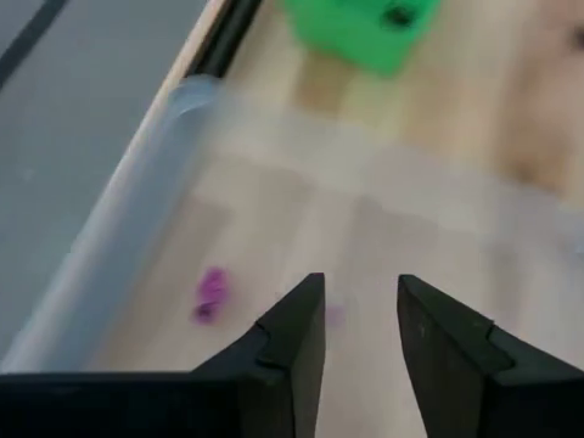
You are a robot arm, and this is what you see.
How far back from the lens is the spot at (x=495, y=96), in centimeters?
~29.6 cm

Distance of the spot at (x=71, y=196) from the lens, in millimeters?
~1133 mm

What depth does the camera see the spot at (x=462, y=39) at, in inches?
~12.5 in

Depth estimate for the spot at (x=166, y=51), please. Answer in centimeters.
~128.5 cm

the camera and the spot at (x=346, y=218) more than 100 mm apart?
yes

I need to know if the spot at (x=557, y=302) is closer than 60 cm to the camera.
yes

